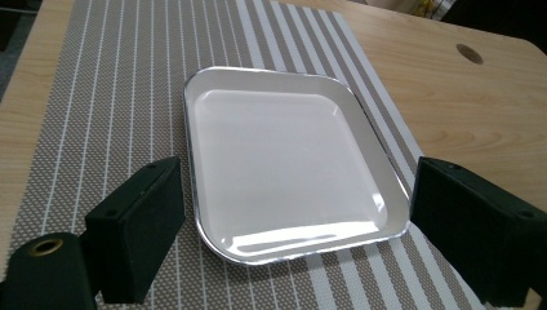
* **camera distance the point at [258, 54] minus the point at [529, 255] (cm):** 21.1
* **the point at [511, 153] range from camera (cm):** 31.4
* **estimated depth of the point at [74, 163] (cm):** 16.4
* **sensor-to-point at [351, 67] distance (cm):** 31.0
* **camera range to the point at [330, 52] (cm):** 31.5
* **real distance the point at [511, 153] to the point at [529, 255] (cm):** 33.2
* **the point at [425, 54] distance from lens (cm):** 38.6
